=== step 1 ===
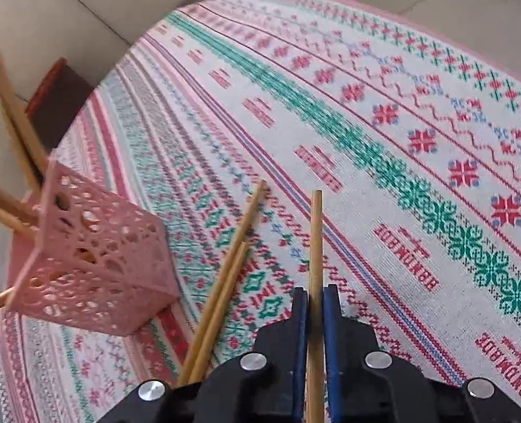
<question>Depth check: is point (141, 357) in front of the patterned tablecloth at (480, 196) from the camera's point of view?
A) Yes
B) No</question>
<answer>B) No</answer>
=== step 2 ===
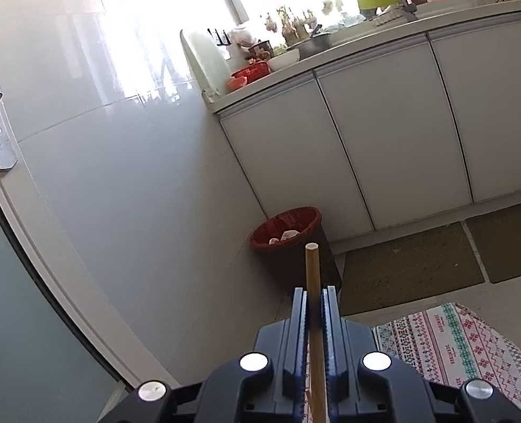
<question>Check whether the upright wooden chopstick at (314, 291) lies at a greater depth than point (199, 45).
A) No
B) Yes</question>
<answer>A) No</answer>
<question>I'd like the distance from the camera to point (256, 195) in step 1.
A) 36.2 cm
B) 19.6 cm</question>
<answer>B) 19.6 cm</answer>
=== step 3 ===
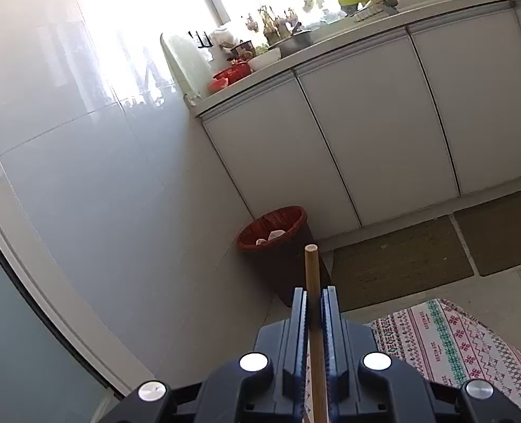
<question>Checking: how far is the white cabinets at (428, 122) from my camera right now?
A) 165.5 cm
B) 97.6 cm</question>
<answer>B) 97.6 cm</answer>
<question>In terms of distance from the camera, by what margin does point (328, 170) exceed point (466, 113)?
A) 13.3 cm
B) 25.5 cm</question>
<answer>B) 25.5 cm</answer>
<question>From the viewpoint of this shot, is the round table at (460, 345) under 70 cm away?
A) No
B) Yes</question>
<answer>B) Yes</answer>
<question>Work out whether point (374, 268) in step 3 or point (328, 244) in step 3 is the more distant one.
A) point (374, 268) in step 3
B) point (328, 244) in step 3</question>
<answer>B) point (328, 244) in step 3</answer>
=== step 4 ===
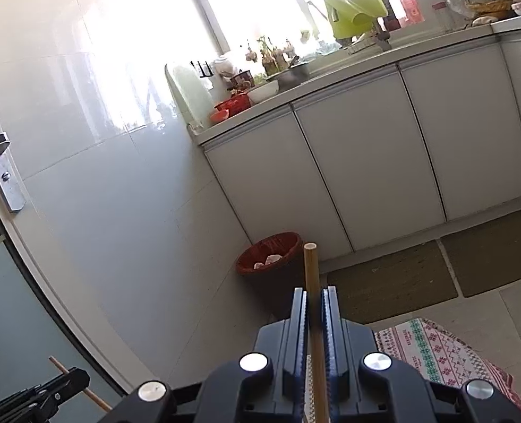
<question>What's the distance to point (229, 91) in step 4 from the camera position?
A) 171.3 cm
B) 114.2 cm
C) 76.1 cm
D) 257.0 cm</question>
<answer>A) 171.3 cm</answer>
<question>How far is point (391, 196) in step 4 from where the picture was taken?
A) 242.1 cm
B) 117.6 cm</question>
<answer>B) 117.6 cm</answer>
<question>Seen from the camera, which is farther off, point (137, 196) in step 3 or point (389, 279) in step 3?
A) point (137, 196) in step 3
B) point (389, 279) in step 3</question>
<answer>B) point (389, 279) in step 3</answer>
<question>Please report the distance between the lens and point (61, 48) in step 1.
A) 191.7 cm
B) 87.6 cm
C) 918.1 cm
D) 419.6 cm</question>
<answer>B) 87.6 cm</answer>
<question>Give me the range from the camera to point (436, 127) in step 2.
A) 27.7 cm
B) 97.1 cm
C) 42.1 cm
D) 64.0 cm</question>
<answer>B) 97.1 cm</answer>
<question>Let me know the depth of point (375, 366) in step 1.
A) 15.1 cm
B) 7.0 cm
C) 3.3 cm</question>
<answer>B) 7.0 cm</answer>
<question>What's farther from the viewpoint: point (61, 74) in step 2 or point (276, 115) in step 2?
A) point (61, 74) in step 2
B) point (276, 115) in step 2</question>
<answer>B) point (276, 115) in step 2</answer>
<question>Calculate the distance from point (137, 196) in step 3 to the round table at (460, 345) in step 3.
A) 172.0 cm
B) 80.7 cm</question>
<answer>B) 80.7 cm</answer>
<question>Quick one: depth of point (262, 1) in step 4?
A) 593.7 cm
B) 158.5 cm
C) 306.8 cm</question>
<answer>B) 158.5 cm</answer>
